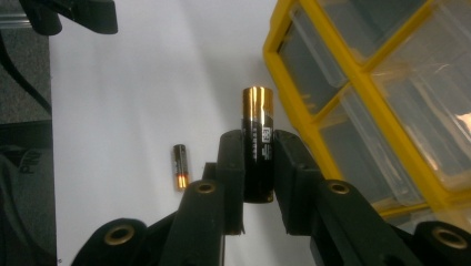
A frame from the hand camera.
### Which of the small battery @ (180,162) or the dark cylindrical battery @ (257,120) is the shorter distance from the camera?
Options: the small battery | the dark cylindrical battery
the dark cylindrical battery

### What size is the dark cylindrical battery @ (257,120) along its longest edge?
Options: 4.5 cm | 7.0 cm
4.5 cm

### the dark cylindrical battery @ (257,120) how wide
1.1 cm.

### In the actual world, the small battery @ (180,162) is how far from the dark cylindrical battery @ (257,120)?
Options: 11.2 cm | 45.1 cm | 28.3 cm | 17.8 cm
17.8 cm

